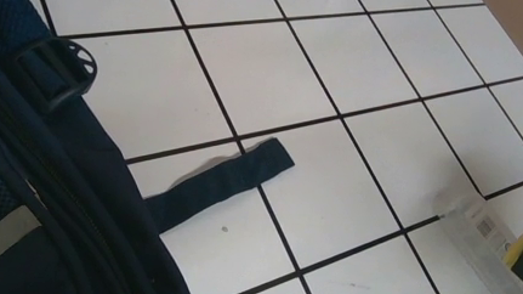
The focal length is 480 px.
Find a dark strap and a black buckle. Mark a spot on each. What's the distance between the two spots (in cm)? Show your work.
Dark strap: at (222, 184), depth: about 31.0 cm
Black buckle: at (58, 68), depth: about 22.2 cm
Offset across the image: about 9.8 cm
Depth offset = 31.0 - 22.2 = 8.8 cm
Total distance = sqrt(offset across the image^2 + depth offset^2) = sqrt(9.8^2 + 8.8^2) = 13.2 cm
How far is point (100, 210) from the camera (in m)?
0.19
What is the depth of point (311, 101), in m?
0.38
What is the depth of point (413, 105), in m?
0.42
